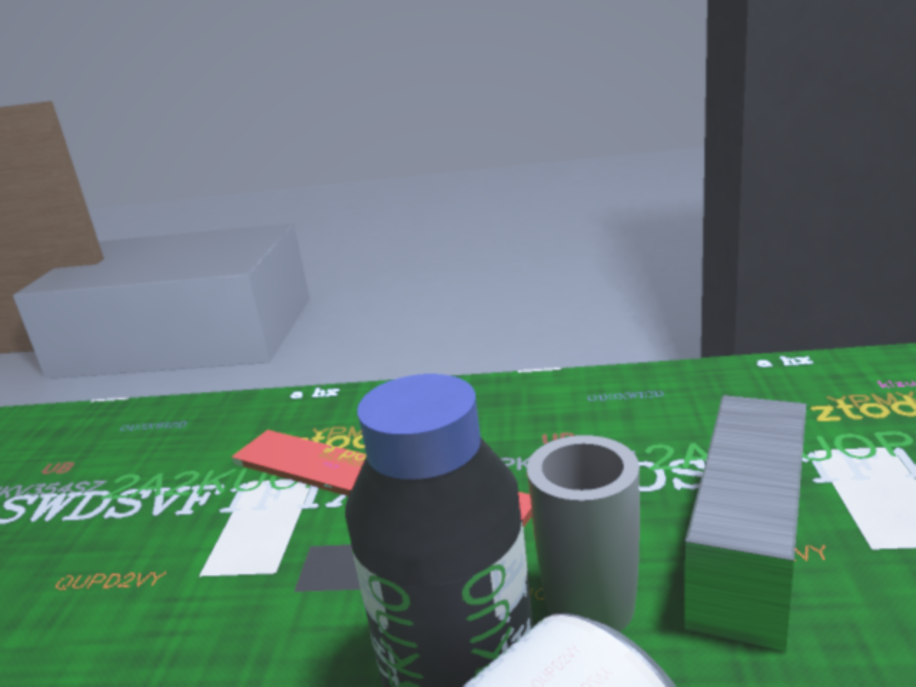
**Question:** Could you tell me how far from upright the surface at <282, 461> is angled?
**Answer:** approx. 89°

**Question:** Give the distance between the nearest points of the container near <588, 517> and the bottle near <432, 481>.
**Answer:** approx. 0.009 m

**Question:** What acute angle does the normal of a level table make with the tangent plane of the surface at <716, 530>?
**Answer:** approx. 90°

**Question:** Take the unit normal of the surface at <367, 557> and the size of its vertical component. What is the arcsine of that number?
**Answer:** approx. 0°

